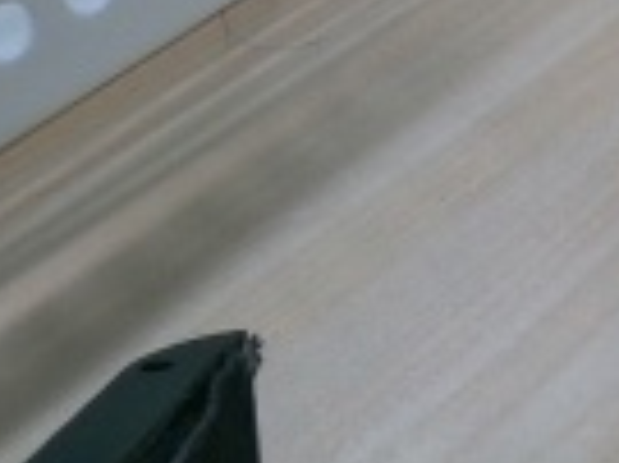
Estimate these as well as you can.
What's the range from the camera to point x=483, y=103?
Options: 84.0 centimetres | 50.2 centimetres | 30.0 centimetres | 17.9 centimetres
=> 17.9 centimetres
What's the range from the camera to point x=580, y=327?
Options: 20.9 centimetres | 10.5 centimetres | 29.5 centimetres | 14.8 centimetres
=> 14.8 centimetres
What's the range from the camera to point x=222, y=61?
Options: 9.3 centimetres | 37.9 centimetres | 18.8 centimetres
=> 18.8 centimetres
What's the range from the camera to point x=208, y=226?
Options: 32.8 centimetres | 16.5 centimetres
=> 16.5 centimetres
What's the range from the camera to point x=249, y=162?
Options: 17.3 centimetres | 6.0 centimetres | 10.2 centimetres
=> 17.3 centimetres
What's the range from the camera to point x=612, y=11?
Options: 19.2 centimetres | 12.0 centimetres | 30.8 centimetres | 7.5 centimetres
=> 19.2 centimetres
